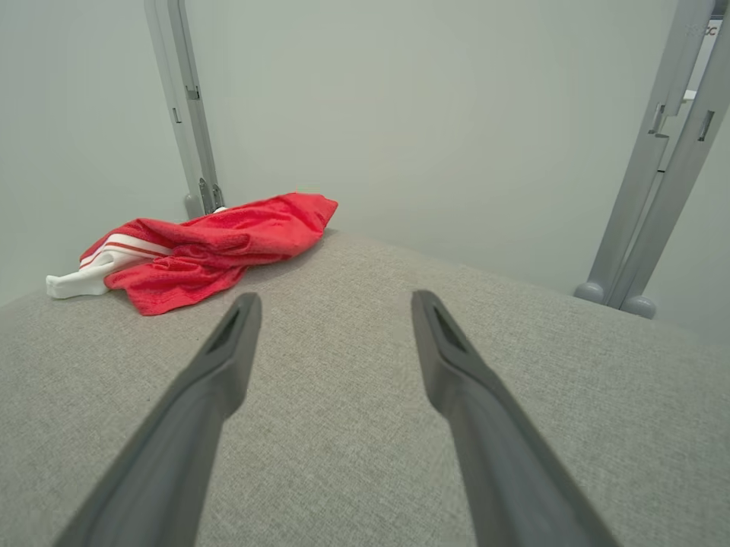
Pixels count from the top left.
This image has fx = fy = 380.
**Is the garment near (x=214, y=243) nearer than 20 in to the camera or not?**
Yes.

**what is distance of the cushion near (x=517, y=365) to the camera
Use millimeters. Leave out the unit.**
275

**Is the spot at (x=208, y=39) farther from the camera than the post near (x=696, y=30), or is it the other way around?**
spot at (x=208, y=39)

